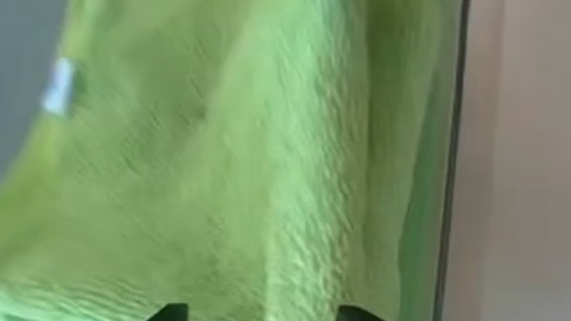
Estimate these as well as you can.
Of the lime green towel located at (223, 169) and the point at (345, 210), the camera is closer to the point at (345, 210).
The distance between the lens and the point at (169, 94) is 21.8 cm.
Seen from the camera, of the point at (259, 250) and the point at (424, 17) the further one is the point at (424, 17).
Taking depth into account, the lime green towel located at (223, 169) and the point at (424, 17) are 7.9 cm apart.
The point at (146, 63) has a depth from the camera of 22.2 cm.
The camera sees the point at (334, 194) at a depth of 15.3 cm.
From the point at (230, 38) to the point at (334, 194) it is 9.5 cm.
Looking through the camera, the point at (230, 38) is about 22.4 cm away.
